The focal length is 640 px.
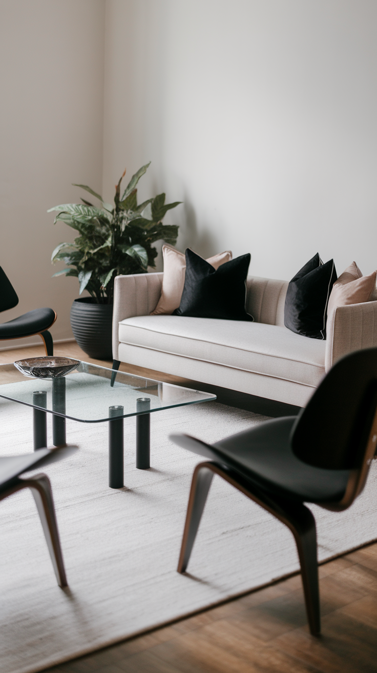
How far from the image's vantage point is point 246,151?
466 cm

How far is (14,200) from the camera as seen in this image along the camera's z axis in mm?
5180

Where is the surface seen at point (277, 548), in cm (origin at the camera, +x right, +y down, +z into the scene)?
(30, 72, 217)

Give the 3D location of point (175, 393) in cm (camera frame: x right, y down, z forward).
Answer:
(-6, 25, 280)

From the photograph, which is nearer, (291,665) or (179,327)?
(291,665)

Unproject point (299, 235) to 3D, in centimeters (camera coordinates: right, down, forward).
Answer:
(76, -69, 441)

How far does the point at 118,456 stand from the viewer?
8.62ft

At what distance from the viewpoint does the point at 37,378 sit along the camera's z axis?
3070 mm

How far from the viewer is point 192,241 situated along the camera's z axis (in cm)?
517

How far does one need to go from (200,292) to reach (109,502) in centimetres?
192

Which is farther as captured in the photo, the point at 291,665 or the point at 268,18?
the point at 268,18

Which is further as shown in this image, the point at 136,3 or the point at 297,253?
the point at 136,3

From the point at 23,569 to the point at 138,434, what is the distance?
3.01 ft

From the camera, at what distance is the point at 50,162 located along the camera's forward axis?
5379mm

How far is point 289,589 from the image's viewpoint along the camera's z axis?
1.93m

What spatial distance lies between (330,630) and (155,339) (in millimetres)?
2414

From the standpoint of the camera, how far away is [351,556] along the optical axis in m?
2.14

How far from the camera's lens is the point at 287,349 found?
3.36 m

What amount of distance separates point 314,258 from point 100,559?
2347 millimetres

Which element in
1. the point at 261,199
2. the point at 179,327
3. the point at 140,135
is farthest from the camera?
the point at 140,135

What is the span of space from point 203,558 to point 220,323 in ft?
6.66

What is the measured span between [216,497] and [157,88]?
381 centimetres

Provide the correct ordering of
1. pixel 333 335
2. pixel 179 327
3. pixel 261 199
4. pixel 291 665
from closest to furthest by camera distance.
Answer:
pixel 291 665 → pixel 333 335 → pixel 179 327 → pixel 261 199
